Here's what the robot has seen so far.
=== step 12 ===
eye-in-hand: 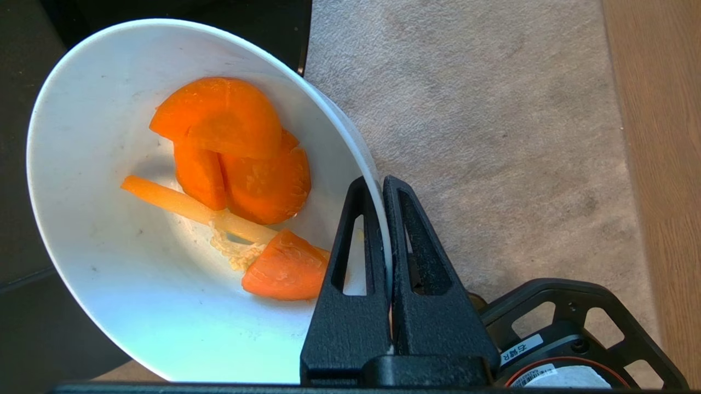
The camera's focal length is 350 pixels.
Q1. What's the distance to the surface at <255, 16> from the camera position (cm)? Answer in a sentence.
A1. The camera is separated from the surface at <255, 16> by 29 centimetres.

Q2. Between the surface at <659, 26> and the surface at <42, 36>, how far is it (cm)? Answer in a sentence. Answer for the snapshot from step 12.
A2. A straight line from the surface at <42, 36> to the surface at <659, 26> would be 93 centimetres long.

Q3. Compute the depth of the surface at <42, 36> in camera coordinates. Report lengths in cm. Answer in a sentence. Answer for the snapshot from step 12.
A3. The surface at <42, 36> has a depth from the camera of 29 centimetres.

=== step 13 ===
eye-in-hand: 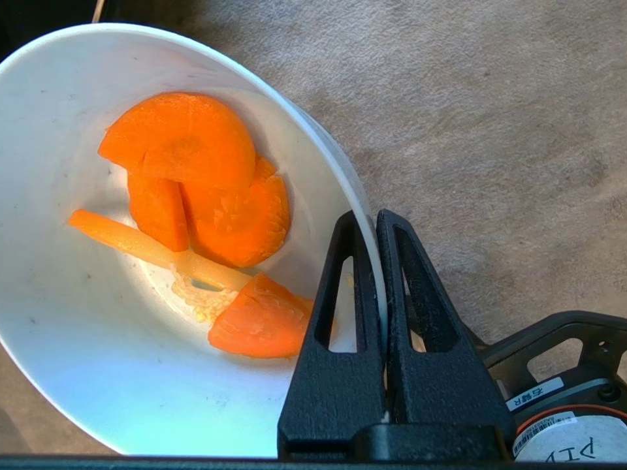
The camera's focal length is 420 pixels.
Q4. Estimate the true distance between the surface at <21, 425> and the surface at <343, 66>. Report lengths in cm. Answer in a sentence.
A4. From the surface at <21, 425> to the surface at <343, 66> it is 116 centimetres.

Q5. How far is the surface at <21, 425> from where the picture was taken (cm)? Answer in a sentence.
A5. The surface at <21, 425> has a depth from the camera of 109 centimetres.

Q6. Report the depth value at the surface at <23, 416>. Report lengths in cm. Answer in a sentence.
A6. The surface at <23, 416> has a depth from the camera of 109 centimetres.

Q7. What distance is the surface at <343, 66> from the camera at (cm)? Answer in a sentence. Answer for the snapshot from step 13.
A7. The z-distance from the camera to the surface at <343, 66> is 71 centimetres.

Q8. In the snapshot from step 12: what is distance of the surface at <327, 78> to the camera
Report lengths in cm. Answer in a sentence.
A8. Judging by eye, the surface at <327, 78> is 71 centimetres from the camera.

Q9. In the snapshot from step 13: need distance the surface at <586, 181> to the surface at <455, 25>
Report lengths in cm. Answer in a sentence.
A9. The actual distance between the surface at <586, 181> and the surface at <455, 25> is close to 34 centimetres.

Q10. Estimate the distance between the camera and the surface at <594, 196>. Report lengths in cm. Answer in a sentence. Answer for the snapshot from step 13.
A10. The distance between the lens and the surface at <594, 196> is 68 centimetres.

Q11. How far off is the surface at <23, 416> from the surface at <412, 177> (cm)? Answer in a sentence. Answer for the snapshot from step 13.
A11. As the crow flies, the surface at <412, 177> to the surface at <23, 416> is 111 centimetres.

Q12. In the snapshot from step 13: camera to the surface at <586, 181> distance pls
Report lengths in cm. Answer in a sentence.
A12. Seen from the camera, the surface at <586, 181> lies at a depth of 68 centimetres.

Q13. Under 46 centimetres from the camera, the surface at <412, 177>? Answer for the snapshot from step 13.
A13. No

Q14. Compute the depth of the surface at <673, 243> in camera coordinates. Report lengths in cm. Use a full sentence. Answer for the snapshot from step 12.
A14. The camera's distance to the surface at <673, 243> comes out to 77 centimetres.

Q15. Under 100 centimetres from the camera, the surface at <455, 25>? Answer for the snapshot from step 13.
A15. Yes

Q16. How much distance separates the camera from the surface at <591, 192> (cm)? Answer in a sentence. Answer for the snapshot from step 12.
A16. The range from the camera to the surface at <591, 192> is 75 centimetres.

